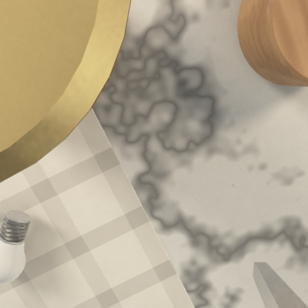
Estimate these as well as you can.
(1) Who's closer to the camera, the cylinder at x=300, y=41 or the can at x=21, y=81?
Solution: From the camera's viewpoint, the closer of the cylinder at x=300, y=41 and the can at x=21, y=81 is the can.
(2) Looking at this photo, what's the depth of the bulb at x=9, y=247? I need it in mm.
Solution: The range from the camera to the bulb at x=9, y=247 is 160 millimetres.
(3) What's the distance to pixel x=64, y=142 from the camera position? I need it in mm.
Solution: The range from the camera to pixel x=64, y=142 is 169 millimetres.
(4) need distance pixel x=272, y=84 to the bulb at x=9, y=247
I need it in mm.
Solution: Pixel x=272, y=84 and the bulb at x=9, y=247 are 148 millimetres apart.
(5) 400 millimetres — is pixel x=207, y=221 closer than that to the camera?
Solution: yes
(6) Camera distance of pixel x=272, y=84? I need it in mm.
Solution: In this image, the depth of pixel x=272, y=84 is roughly 176 millimetres.
(7) Can you tell how far pixel x=251, y=182 is from the camera? I need it in mm.
Solution: The camera sees pixel x=251, y=182 at a depth of 186 millimetres.
(8) Tell me if pixel x=282, y=181 is beyond 90 millimetres from the camera.
Solution: yes
